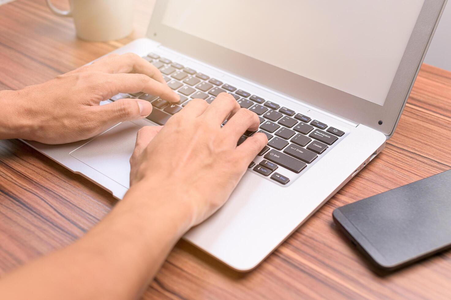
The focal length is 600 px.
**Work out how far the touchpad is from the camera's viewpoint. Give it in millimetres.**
About 621 mm

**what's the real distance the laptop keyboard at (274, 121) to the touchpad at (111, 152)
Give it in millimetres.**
About 178 mm

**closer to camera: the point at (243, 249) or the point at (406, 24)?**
The point at (243, 249)

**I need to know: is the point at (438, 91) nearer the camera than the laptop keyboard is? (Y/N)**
N

